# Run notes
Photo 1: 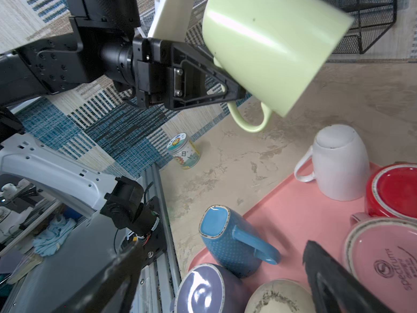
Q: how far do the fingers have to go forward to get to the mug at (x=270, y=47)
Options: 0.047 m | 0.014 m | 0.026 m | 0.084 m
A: 0.084 m
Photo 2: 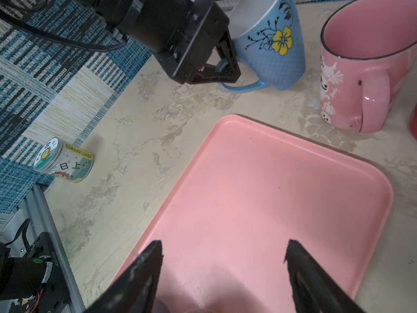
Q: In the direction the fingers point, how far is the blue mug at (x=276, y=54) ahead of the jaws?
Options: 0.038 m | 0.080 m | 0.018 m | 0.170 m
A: 0.170 m
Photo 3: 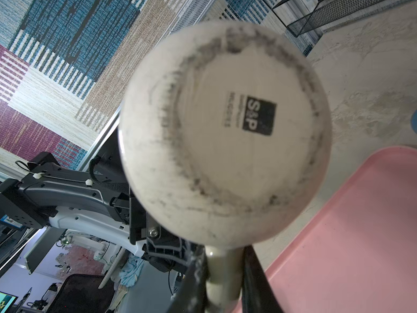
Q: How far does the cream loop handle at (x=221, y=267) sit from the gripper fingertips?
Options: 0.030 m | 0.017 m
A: 0.030 m
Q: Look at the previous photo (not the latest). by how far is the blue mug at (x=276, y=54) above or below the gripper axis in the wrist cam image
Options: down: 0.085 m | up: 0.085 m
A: up: 0.085 m
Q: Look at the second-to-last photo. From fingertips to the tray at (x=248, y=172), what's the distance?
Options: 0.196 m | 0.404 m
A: 0.196 m
